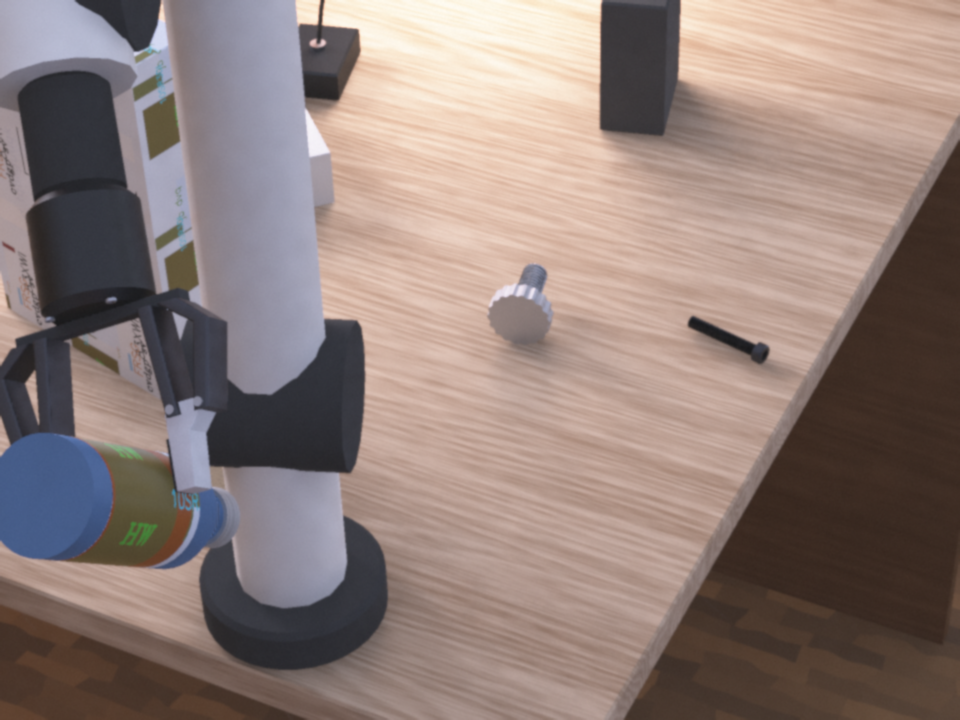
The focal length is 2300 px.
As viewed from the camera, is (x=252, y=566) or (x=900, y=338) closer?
(x=252, y=566)

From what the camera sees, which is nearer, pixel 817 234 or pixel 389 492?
pixel 389 492

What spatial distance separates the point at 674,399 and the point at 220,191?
20.11 inches

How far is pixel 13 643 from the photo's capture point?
2670 mm

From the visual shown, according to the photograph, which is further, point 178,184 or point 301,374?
point 178,184

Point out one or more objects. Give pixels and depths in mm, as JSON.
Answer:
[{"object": "bolt", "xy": [522, 308], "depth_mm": 1706}]

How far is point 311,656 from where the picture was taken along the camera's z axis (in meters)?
1.475

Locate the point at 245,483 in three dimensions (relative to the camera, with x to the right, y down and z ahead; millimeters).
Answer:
(-144, 76, 1416)

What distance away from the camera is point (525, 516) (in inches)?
62.55

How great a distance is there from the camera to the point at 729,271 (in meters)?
1.790

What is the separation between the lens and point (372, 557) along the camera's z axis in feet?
4.965

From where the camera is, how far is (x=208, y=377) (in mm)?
1051

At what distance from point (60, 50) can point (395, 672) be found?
55.0cm

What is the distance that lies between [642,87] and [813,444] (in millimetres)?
743

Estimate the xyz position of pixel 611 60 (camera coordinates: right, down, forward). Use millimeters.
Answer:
(108, -246, 1891)

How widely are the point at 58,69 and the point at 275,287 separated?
0.849 feet

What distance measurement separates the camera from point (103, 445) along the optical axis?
1.022 metres

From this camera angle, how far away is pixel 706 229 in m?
1.832
